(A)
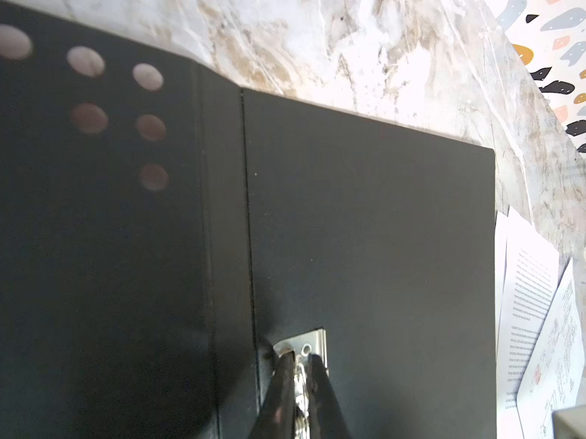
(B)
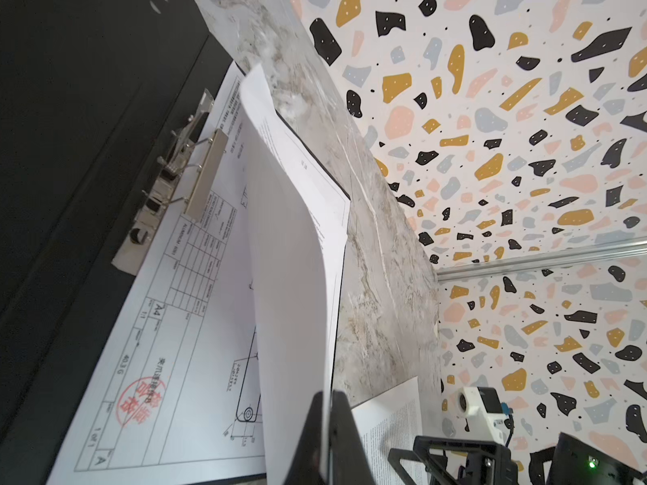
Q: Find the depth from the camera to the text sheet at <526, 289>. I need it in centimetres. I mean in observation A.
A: 27.9
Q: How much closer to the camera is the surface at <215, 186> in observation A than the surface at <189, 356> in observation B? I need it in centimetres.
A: 8.2
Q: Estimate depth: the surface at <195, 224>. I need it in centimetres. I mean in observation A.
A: 8.7
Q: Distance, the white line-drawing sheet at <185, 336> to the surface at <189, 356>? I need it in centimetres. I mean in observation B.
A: 1.3
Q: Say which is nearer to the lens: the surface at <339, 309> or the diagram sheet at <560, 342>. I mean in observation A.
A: surface at <339, 309>
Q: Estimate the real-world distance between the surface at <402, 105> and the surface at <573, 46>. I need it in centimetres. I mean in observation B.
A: 23.6
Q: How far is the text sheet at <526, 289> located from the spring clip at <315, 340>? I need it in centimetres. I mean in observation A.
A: 31.8
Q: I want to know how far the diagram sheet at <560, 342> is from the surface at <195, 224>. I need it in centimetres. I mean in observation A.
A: 54.0
